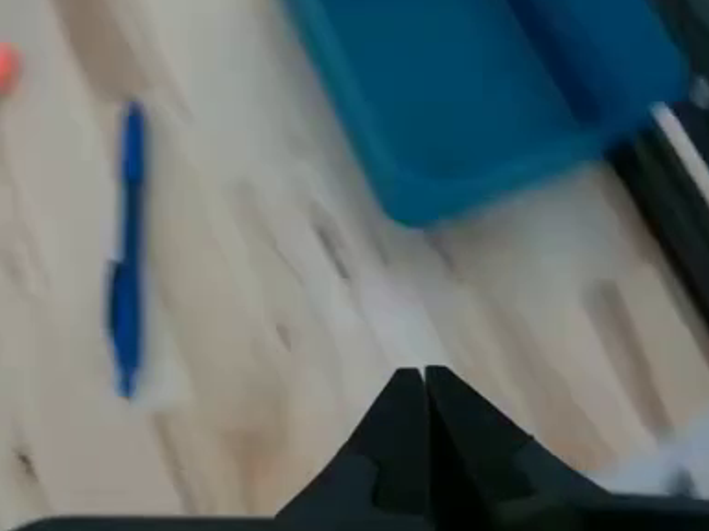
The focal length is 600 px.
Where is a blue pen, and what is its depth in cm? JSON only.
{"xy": [124, 314], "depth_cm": 25.5}
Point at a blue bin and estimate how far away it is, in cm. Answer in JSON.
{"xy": [496, 58], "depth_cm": 30.6}
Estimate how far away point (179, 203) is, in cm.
27.7
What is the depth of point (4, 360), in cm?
25.2
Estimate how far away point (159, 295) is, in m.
0.264
